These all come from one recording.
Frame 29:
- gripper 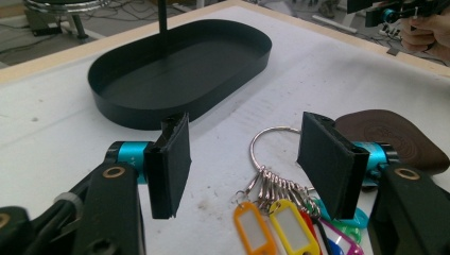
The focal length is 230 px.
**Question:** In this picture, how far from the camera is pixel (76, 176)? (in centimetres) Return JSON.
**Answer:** {"value_cm": 19.7}

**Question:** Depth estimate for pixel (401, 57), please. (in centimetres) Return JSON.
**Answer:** {"value_cm": 49.2}

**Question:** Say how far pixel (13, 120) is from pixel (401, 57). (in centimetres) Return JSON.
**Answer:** {"value_cm": 67.0}

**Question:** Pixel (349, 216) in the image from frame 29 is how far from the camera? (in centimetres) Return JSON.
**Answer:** {"value_cm": 7.9}

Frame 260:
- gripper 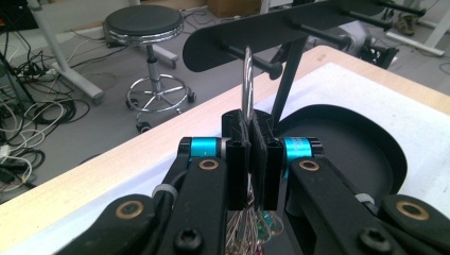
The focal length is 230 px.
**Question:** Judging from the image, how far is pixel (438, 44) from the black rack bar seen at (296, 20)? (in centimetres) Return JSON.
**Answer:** {"value_cm": 286.9}

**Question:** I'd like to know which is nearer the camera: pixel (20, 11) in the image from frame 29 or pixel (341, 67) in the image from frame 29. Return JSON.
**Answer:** {"value": "pixel (341, 67) in the image from frame 29"}

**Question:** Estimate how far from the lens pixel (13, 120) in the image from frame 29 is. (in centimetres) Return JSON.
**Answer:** {"value_cm": 23.7}

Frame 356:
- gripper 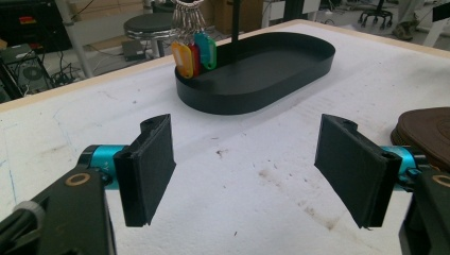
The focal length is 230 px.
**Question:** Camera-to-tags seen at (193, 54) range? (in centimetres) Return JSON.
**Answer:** {"value_cm": 32.9}

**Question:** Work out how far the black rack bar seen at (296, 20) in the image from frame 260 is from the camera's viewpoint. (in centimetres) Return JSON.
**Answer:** {"value_cm": 16.4}

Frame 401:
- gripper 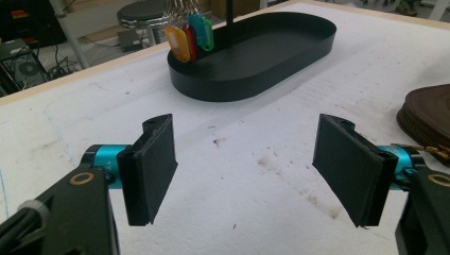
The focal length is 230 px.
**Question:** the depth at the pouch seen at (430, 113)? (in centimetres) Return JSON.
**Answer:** {"value_cm": 20.5}

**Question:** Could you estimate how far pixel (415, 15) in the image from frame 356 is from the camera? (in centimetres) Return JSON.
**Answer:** {"value_cm": 256.9}

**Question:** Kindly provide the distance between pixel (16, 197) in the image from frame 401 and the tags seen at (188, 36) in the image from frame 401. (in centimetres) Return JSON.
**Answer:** {"value_cm": 24.5}

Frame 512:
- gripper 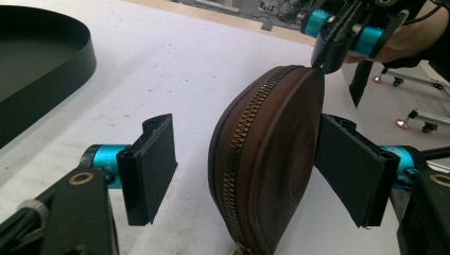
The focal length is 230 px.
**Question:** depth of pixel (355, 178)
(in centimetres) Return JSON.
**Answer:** {"value_cm": 8.0}

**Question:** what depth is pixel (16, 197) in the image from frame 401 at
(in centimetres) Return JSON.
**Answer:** {"value_cm": 18.4}

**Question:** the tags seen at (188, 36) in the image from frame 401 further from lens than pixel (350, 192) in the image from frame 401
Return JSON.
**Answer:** {"value": true}

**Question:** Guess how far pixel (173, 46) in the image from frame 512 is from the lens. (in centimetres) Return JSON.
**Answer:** {"value_cm": 31.0}

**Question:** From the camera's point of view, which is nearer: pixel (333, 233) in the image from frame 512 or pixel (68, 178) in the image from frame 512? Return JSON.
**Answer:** {"value": "pixel (68, 178) in the image from frame 512"}

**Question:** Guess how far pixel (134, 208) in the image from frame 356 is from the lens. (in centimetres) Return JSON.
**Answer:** {"value_cm": 7.5}

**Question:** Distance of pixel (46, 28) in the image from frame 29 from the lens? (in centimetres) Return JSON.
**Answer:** {"value_cm": 160.0}

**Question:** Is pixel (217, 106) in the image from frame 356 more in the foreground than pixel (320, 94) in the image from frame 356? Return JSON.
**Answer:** {"value": true}

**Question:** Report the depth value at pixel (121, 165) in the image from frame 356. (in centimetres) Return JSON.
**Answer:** {"value_cm": 7.1}

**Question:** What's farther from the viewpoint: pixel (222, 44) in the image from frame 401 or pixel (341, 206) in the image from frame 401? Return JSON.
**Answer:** {"value": "pixel (222, 44) in the image from frame 401"}

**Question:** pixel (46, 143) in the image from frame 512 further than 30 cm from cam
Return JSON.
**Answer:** {"value": false}

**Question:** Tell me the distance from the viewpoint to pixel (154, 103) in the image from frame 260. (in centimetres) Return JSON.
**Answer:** {"value_cm": 130.0}

